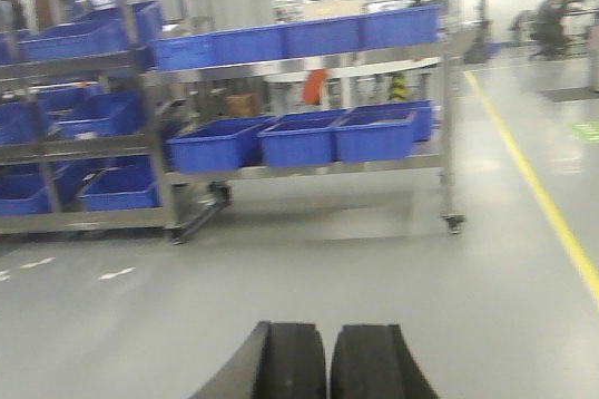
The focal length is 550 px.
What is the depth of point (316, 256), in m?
2.536
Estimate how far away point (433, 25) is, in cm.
227.4
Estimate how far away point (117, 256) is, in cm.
286.7
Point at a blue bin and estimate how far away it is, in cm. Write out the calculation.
Pixel: (413, 25)
Endpoints: (362, 31), (438, 23)
Span in the image = √((438 − 362)² + (31 − 23)²) = 76 px
Real span ≈ 33.6 cm
Distance from the camera = focal length × real span ÷ span in the image = 550 × 33.6 ÷ 76 = 243.2 cm
